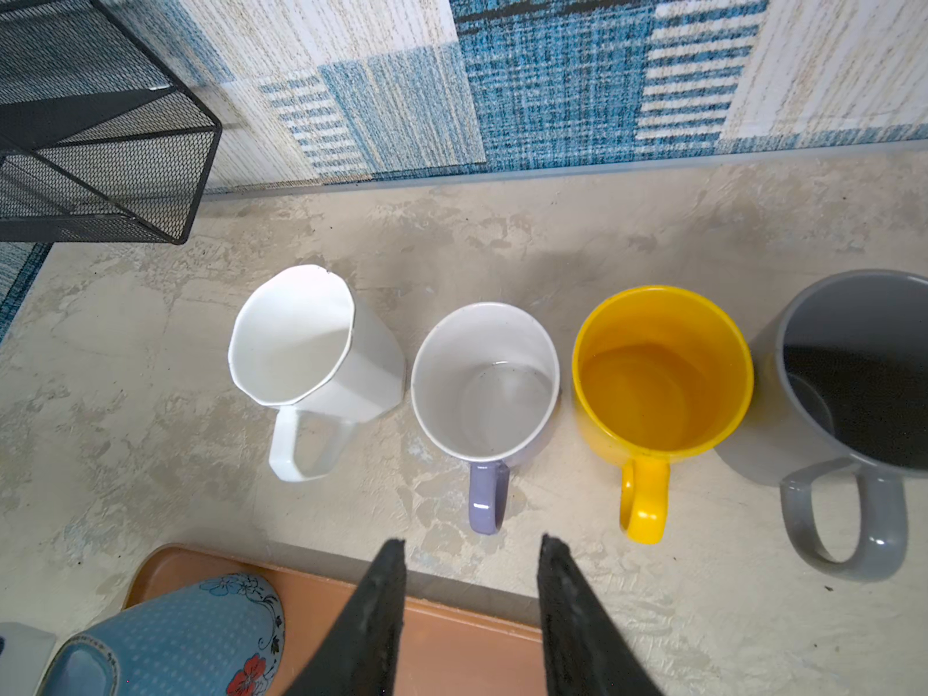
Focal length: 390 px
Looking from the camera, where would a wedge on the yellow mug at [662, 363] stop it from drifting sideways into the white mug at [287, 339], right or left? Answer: left
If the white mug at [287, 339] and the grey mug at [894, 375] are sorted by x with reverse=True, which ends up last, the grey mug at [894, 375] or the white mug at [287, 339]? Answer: the white mug
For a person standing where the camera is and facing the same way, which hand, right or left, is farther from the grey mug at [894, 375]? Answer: left
